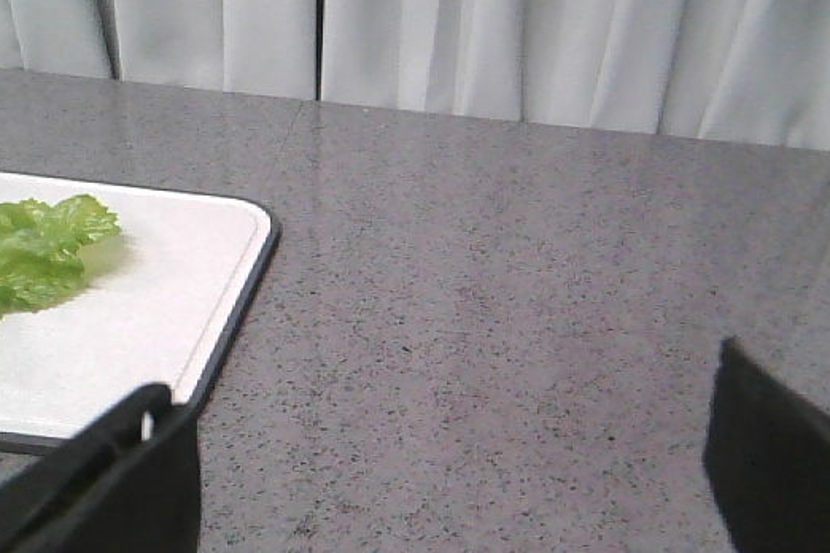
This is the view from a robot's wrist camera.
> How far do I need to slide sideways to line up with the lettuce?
25.5 centimeters left
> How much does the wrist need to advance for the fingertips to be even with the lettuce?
32.6 centimeters
